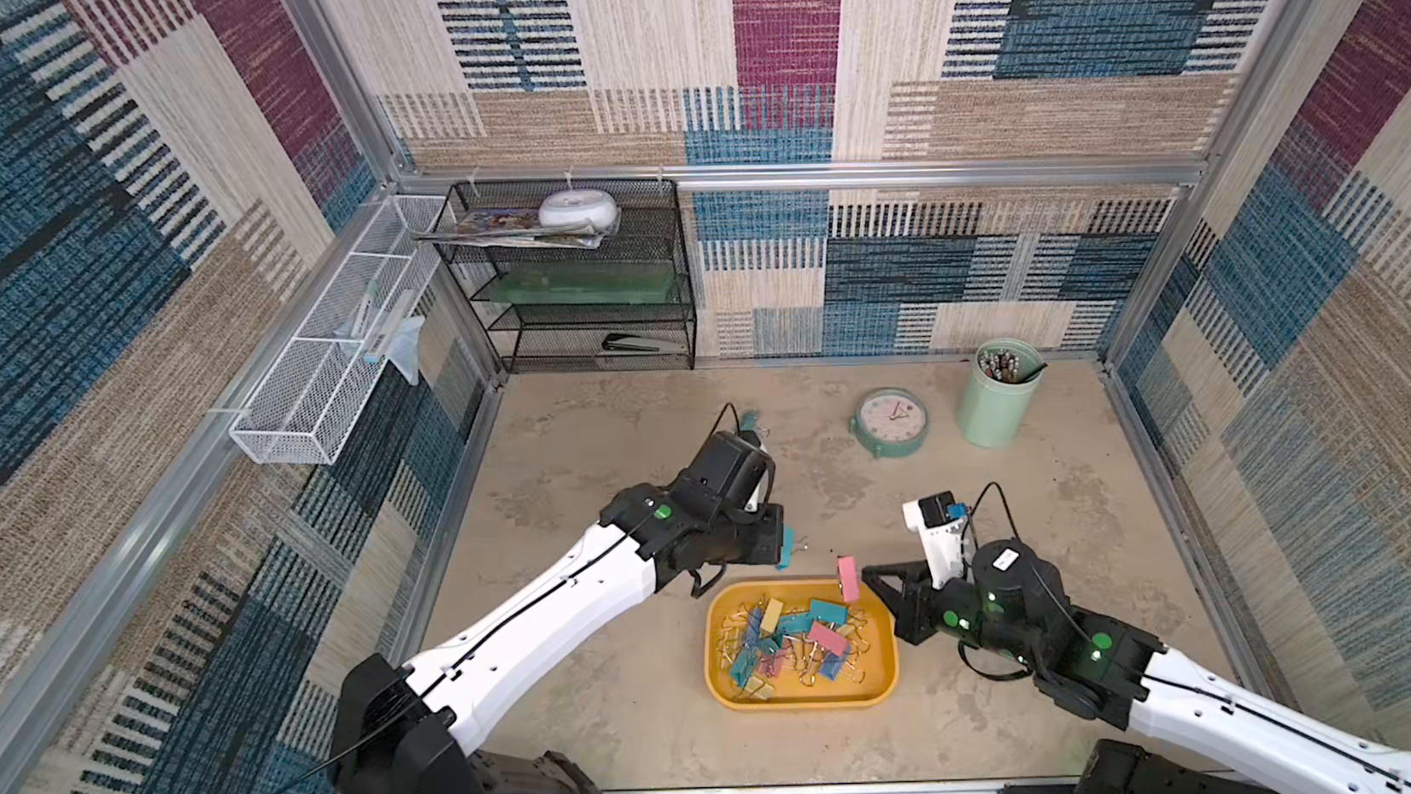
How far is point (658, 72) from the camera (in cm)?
85.0
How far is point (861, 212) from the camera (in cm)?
103.6
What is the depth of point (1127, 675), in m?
0.533
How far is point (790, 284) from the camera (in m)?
1.142
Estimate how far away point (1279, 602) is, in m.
0.868
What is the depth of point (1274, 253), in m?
0.858
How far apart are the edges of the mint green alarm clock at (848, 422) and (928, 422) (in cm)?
13.6
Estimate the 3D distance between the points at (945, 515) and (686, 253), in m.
0.633
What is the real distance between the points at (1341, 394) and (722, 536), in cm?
74.4
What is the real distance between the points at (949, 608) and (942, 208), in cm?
66.4
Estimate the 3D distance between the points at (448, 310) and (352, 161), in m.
0.285
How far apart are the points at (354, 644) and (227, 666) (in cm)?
19.6
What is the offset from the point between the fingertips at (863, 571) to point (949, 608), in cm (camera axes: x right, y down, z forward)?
7.1, 1.3, -10.0
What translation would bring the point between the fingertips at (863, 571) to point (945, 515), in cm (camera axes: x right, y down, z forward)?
6.9, -7.7, -9.2
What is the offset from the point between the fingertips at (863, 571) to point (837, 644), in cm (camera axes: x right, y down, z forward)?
-1.9, 12.4, 12.1
